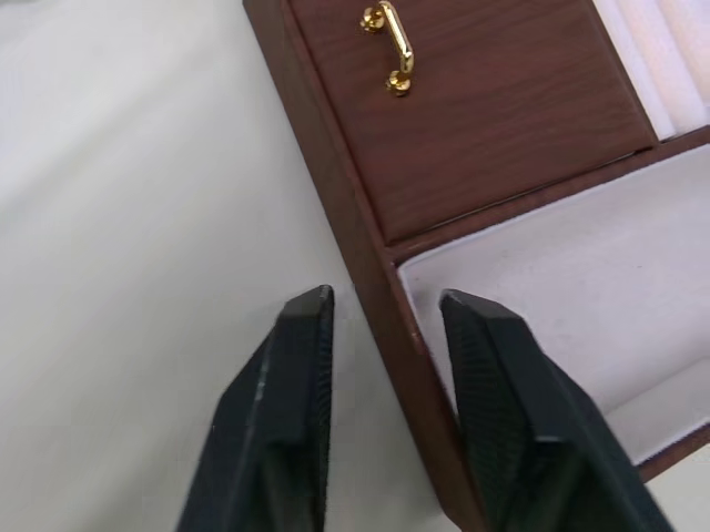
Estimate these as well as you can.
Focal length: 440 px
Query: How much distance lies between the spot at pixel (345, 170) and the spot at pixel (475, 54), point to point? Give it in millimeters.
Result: 45 millimeters.
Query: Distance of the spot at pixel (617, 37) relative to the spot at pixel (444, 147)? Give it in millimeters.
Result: 63 millimeters.
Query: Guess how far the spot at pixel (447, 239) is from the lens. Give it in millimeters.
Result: 92 millimeters.
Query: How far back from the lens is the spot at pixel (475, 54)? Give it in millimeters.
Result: 101 millimeters.
